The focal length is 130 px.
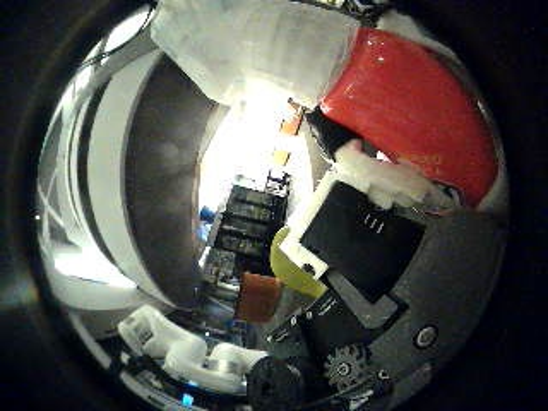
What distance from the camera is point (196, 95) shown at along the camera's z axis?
136.5cm

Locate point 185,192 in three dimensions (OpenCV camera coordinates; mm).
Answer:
(-1598, -187, 2125)

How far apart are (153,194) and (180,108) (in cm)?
120.8

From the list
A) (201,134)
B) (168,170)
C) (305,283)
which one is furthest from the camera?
(201,134)

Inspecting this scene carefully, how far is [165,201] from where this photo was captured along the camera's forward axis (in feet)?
5.408

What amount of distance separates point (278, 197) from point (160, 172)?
3001 millimetres

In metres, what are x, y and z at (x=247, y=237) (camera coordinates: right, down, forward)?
(-0.683, 0.931, 3.432)

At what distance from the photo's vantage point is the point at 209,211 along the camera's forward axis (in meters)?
3.582

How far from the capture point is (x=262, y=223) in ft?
11.766

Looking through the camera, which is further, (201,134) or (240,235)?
(240,235)

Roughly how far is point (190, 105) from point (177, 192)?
1.398 m

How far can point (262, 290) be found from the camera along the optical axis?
7.554 ft

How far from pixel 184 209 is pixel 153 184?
97.7cm

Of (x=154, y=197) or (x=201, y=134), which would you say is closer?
(x=154, y=197)

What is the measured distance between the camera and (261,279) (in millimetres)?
2482

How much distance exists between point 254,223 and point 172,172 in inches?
95.21

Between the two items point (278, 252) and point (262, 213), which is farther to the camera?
point (262, 213)

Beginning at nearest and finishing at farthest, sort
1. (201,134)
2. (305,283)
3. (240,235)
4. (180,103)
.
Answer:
(305,283)
(180,103)
(201,134)
(240,235)

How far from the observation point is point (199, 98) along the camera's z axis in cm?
146.7

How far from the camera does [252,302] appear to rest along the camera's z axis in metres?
2.223

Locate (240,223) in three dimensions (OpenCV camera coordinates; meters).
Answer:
(-0.895, 0.578, 3.558)

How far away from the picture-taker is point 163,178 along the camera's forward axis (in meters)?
1.485

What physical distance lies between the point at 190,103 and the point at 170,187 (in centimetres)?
129.2
